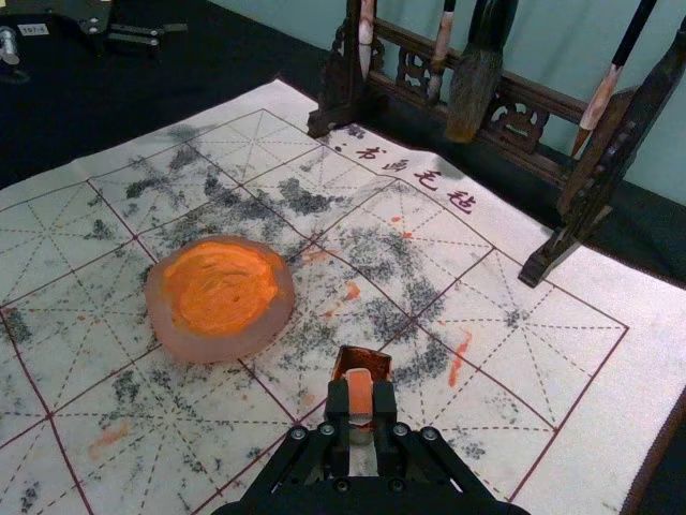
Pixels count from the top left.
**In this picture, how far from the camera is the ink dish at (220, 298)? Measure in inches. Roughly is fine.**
11 in

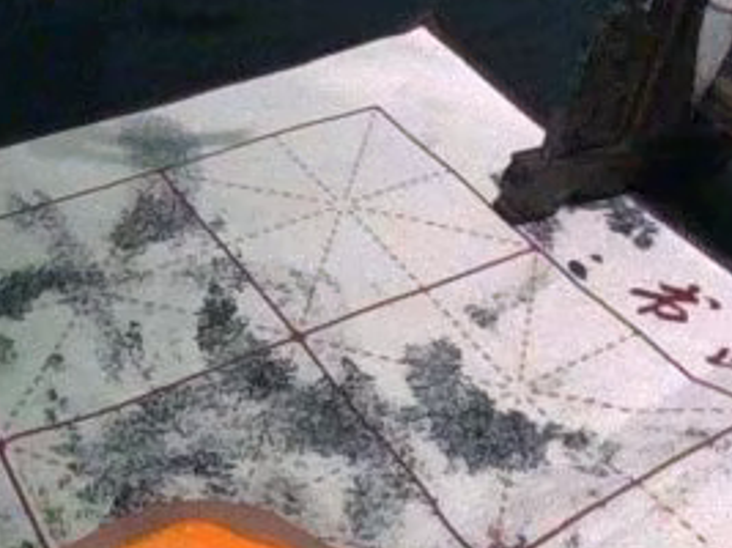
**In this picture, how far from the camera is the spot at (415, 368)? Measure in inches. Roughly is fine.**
13 in

